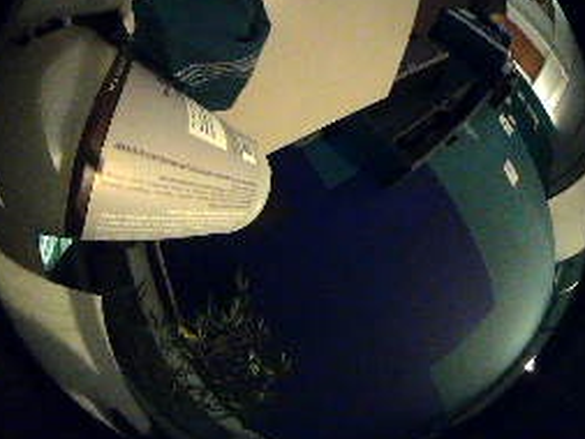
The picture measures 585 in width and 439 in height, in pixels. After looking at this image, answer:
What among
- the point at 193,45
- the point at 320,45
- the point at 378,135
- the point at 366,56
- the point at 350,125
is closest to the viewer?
the point at 193,45

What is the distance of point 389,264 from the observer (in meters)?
1.36

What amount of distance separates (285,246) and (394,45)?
1.46 meters

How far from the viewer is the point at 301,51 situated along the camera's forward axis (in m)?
0.24

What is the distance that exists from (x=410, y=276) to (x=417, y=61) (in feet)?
6.19

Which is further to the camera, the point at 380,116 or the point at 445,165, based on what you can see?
the point at 445,165

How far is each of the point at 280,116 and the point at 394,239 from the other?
137.3 cm

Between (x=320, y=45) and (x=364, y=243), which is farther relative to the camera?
(x=364, y=243)

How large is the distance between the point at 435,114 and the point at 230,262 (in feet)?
7.21

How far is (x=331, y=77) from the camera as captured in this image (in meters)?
0.34

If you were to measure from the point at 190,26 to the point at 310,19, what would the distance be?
25.7 centimetres

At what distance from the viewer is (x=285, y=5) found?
137mm

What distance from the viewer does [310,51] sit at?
9.80 inches

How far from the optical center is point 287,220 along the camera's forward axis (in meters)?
1.53

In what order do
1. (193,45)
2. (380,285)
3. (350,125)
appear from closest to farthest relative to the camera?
(193,45)
(350,125)
(380,285)

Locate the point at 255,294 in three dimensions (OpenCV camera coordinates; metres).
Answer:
(-0.309, 0.671, 1.520)

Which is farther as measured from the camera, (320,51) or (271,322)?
(271,322)

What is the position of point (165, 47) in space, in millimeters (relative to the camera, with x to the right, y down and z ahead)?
(-111, -134, 74)

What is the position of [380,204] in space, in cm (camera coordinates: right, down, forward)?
(74.3, -9.3, 140.4)

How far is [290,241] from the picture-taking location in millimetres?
1510

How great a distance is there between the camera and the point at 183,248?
5.602ft

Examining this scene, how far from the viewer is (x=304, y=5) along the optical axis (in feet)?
0.47

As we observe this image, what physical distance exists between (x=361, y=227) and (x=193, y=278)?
1.66m
